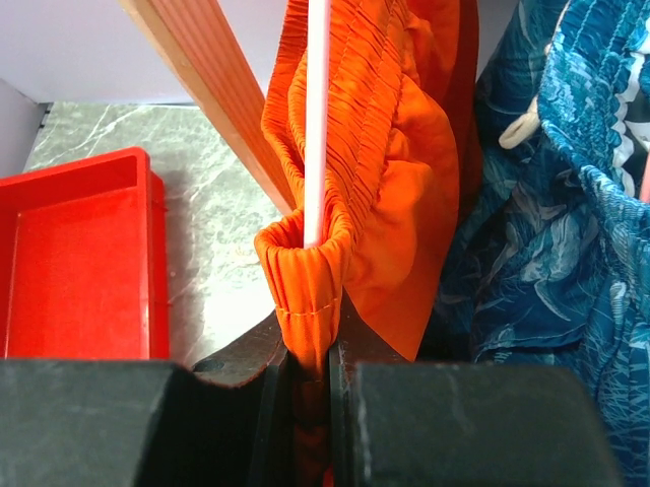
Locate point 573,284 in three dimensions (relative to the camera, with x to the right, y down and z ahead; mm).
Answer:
(136, 24, 224)

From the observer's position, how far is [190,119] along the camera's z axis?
0.647m

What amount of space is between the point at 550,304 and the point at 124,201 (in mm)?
603

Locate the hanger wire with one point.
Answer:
(316, 123)

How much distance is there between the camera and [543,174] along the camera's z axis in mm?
319

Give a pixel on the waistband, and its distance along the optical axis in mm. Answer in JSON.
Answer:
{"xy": [310, 294], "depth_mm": 85}

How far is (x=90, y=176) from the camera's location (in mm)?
581

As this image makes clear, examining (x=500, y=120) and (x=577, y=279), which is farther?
(x=500, y=120)

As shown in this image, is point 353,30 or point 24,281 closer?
point 353,30

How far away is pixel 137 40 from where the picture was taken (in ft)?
1.749

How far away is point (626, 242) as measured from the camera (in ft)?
0.411

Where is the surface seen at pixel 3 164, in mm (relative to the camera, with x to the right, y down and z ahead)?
(-564, -131, 676)

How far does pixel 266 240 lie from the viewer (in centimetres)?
9.1

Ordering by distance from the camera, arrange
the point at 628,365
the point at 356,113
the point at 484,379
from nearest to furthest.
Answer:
the point at 484,379, the point at 628,365, the point at 356,113

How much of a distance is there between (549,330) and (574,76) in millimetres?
136

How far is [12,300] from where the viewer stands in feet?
1.960

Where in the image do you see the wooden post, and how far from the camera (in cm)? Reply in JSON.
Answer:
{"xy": [213, 91], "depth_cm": 22.5}

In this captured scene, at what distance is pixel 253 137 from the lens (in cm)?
28.4

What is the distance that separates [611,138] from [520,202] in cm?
14.9

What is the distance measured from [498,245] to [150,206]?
0.433 m
